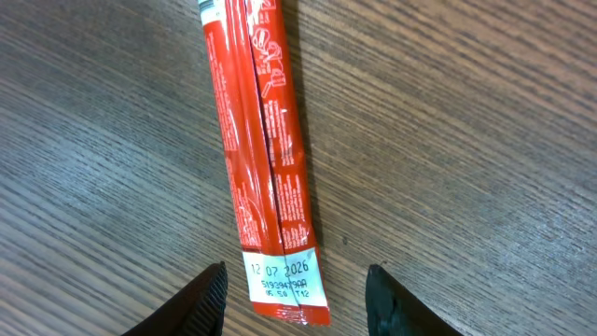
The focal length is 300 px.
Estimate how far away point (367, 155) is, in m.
0.110
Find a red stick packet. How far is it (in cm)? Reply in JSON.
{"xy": [243, 23], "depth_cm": 9.7}
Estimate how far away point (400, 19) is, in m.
0.100
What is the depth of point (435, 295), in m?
0.117
